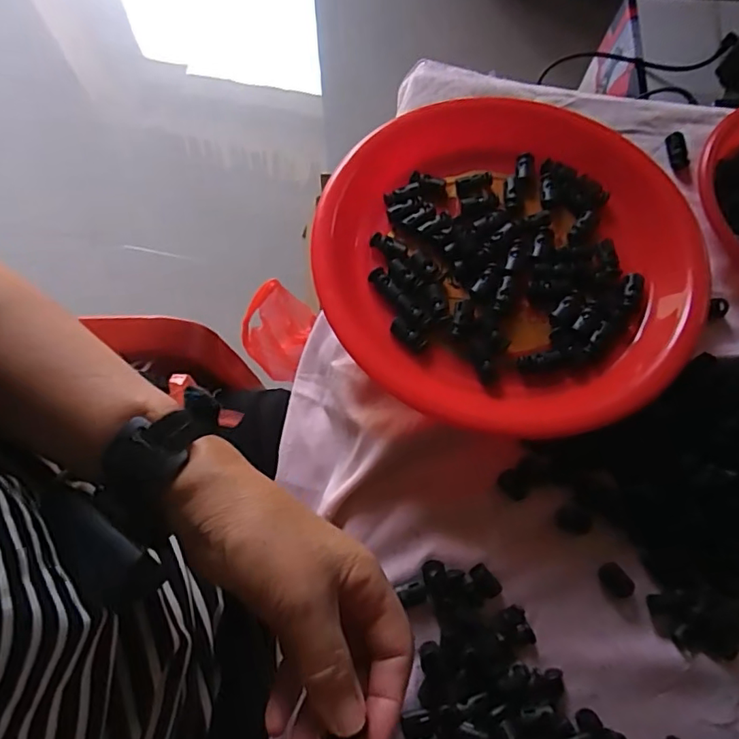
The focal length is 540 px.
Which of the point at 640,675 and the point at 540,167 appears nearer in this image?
the point at 640,675

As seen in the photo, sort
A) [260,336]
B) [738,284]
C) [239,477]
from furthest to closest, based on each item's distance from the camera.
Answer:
[260,336]
[738,284]
[239,477]

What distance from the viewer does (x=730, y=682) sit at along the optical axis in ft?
1.060

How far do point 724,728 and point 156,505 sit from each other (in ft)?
1.154

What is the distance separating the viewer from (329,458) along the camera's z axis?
1.280 feet

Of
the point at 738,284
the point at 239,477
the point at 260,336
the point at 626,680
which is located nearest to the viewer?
the point at 239,477

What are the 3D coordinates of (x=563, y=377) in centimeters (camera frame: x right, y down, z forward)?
(12.5, 0.5, 34.9)

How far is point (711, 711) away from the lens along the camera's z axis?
319mm

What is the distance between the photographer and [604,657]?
32.6 cm

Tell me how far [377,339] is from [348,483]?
0.095 m

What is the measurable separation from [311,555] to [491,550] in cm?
14.4

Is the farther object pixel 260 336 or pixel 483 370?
pixel 260 336

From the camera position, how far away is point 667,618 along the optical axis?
12.95 inches

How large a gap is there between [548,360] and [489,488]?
0.301ft

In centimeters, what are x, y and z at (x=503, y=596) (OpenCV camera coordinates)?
(8.3, 14.1, 33.4)

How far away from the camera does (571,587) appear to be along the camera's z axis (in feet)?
1.108

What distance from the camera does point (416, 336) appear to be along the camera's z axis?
13.97 inches

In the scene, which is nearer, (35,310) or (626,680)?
(35,310)

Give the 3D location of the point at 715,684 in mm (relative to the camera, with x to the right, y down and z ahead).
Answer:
(207, 188, 323)

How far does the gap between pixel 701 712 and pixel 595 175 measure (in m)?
0.356

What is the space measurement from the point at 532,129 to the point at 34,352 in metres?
0.363

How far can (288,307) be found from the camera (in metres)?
0.665

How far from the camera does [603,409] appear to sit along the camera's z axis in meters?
0.322
